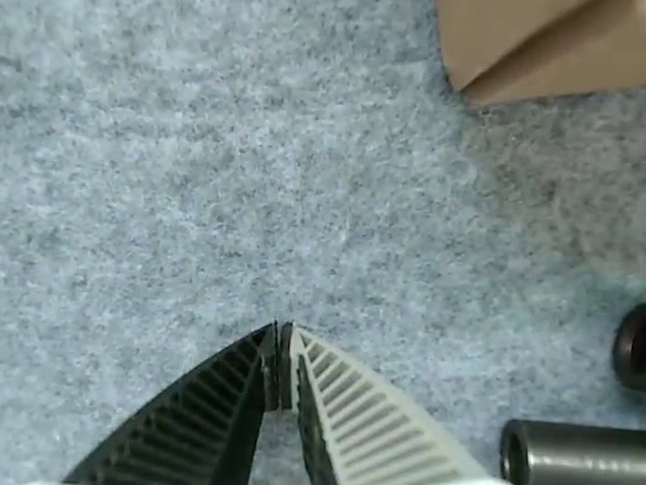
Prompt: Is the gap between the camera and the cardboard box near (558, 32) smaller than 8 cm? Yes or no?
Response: Yes

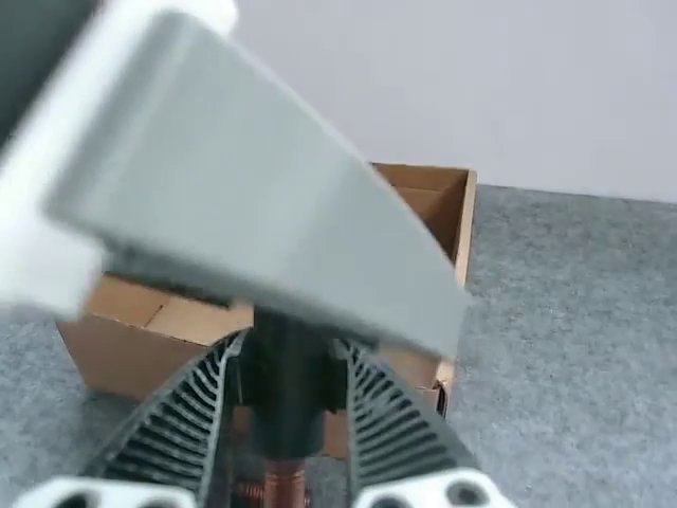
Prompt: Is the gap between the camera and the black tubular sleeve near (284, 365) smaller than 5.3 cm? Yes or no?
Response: No

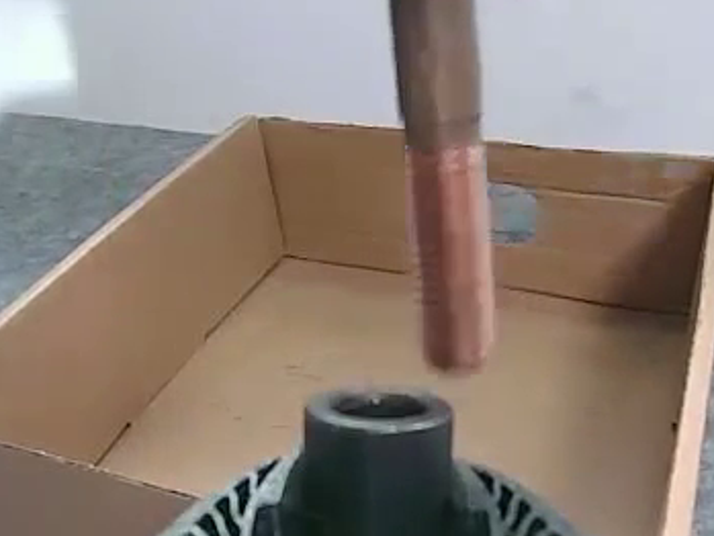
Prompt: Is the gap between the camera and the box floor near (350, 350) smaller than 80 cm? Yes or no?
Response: Yes

